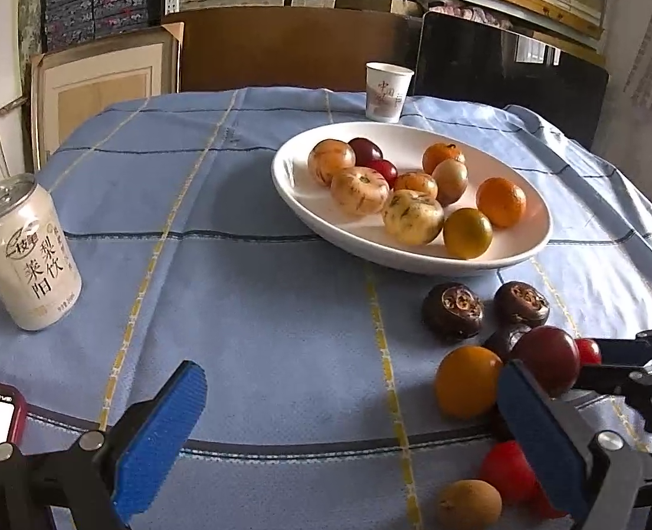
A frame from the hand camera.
Looking through the camera, the paper cup seen at <386, 92> is about 48.2 centimeters away.
By my estimate, pixel <338, 18> is 108.9 centimeters from the camera.
The depth of pixel <583, 341> is 18.7 centimeters.
Seen from the camera, pixel <573, 151> lies at a depth of 53.0 centimeters.
In this image, the depth of pixel <346, 416> is roughly 17.6 centimeters.
